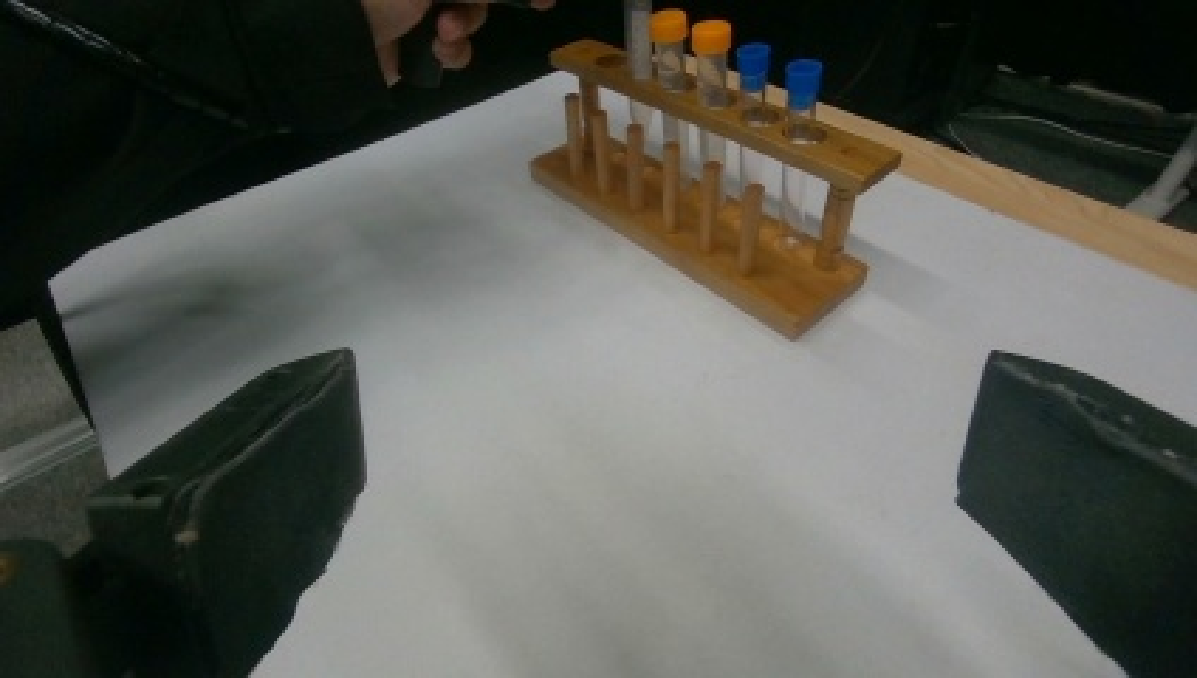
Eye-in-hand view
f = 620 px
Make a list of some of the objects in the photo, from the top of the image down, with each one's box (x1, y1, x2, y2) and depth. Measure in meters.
- test tube with orange cap: [649, 8, 689, 164]; 0.339 m
- test tube with orange cap: [692, 20, 731, 164]; 0.322 m
- wooden test tube rack: [531, 40, 901, 339]; 0.368 m
- test tube with blue cap: [737, 42, 779, 192]; 0.308 m
- test tube with blue cap: [782, 59, 822, 246]; 0.289 m

